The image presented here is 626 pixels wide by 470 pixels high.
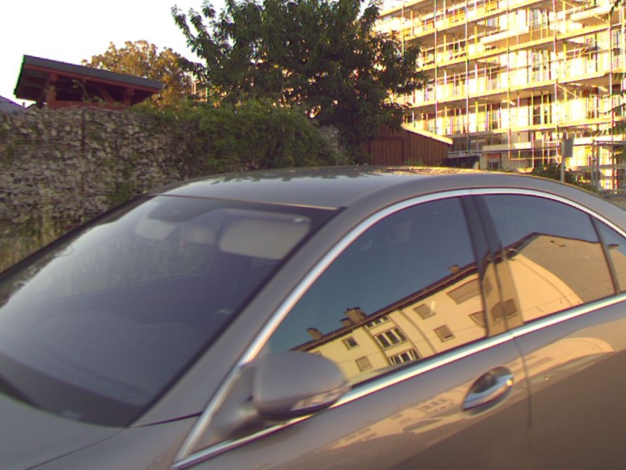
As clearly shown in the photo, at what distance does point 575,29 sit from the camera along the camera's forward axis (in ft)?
108

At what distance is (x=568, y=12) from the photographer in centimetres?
3703

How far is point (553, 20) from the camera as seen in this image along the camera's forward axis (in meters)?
37.8

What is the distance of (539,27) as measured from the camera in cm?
3667

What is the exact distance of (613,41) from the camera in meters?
34.8

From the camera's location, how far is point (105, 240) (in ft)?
9.15

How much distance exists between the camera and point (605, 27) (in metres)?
32.2

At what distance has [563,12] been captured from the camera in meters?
37.3
